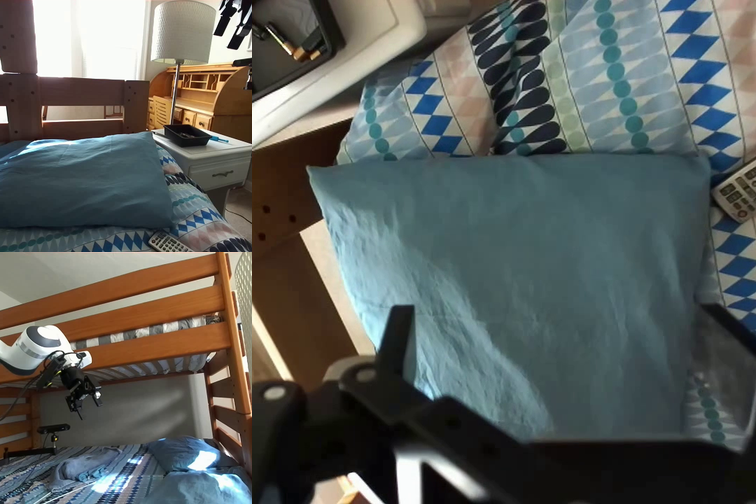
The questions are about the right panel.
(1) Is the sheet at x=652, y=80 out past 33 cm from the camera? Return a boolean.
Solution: true
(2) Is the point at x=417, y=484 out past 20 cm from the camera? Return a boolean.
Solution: false
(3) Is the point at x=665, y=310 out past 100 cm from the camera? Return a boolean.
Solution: false
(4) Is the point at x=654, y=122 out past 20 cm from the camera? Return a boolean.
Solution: true
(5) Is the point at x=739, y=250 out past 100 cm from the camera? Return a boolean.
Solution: false
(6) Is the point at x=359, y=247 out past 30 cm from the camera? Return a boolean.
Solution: true
